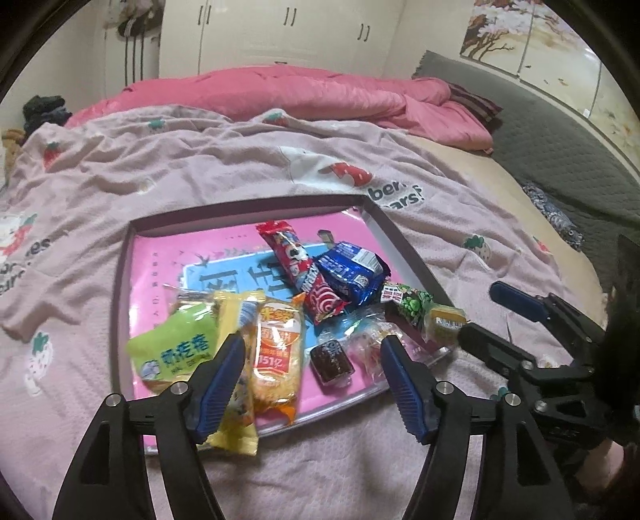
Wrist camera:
depth of the green packet at pixel x=176, y=348 (mm): 145
pixel of the red wafer bar: x=296, y=260
blue cookie pack pixel: x=348, y=272
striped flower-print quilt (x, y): Not found.
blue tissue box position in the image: Not visible.
